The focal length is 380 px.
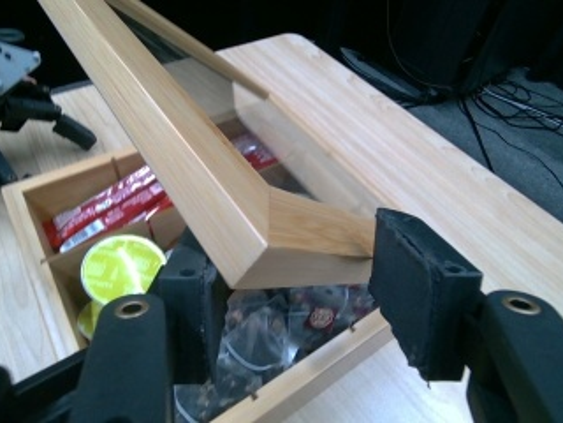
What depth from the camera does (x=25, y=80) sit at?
35.4 cm

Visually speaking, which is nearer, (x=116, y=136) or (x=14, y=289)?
(x=14, y=289)

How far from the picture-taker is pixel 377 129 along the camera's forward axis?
47.4cm

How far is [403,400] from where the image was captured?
0.909 feet

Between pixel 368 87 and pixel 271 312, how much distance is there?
1.305ft

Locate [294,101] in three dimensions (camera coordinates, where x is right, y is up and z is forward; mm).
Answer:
(17, 142, 494)

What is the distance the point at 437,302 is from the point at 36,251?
0.821 feet

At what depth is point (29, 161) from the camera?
1.262 ft

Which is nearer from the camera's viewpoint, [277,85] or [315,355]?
[315,355]

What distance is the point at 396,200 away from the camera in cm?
40.4

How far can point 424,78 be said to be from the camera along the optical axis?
1.602 meters

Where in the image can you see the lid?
(248, 221)

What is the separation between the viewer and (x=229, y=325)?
238 millimetres

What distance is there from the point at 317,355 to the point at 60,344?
0.465 ft

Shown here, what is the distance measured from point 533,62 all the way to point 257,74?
1953mm

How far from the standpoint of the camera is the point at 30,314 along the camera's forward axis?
28.6 centimetres

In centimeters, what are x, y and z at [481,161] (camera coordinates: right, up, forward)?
(75.9, 19.1, 147.7)

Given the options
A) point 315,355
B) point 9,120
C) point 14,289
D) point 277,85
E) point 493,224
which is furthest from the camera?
point 277,85
